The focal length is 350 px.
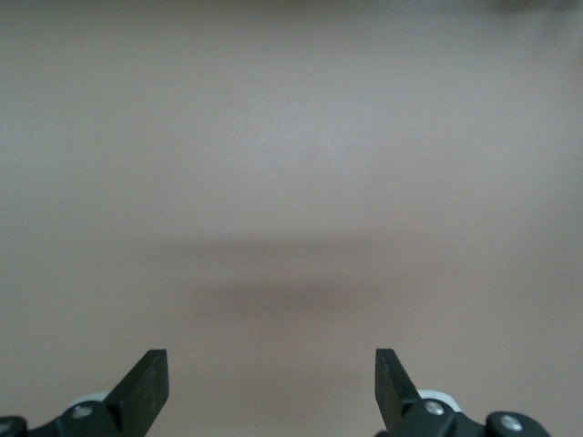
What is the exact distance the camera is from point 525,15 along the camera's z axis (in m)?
0.518

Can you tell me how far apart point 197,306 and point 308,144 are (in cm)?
31.3

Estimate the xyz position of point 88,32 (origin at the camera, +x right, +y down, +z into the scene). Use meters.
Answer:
(-0.302, -0.280, 0.515)

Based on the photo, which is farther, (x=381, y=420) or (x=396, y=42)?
(x=381, y=420)

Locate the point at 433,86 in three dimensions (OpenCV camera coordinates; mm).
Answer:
(210, -205, 530)

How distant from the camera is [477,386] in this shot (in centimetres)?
59.1

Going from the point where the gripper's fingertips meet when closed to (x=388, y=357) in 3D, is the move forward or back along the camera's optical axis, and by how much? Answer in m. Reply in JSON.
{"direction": "back", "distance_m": 0.028}

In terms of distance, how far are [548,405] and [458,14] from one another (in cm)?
65.3

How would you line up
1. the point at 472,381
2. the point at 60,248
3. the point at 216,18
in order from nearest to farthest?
the point at 216,18 → the point at 60,248 → the point at 472,381

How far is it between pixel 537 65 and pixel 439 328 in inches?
17.11

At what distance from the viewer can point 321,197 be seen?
55.1 centimetres

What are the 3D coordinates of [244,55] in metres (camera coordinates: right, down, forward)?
(-0.074, -0.249, 0.522)

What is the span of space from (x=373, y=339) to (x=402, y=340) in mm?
48

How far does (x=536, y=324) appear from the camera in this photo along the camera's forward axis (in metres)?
0.580

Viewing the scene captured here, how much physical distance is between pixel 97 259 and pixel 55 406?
0.861ft

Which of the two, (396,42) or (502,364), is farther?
(502,364)

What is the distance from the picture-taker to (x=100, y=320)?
0.568 meters

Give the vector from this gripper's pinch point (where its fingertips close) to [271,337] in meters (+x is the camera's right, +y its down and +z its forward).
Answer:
(-0.027, 0.126, 0.414)

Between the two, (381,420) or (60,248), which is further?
(381,420)

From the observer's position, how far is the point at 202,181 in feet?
1.786

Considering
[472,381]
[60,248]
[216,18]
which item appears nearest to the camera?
[216,18]

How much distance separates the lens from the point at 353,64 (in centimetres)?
52.5

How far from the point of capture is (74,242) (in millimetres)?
553

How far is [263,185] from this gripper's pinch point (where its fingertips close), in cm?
40.3

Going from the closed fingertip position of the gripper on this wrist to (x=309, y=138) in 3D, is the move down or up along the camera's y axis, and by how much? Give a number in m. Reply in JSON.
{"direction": "up", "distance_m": 0.190}

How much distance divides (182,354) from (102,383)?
0.143 meters

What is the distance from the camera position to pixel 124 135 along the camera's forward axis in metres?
0.534
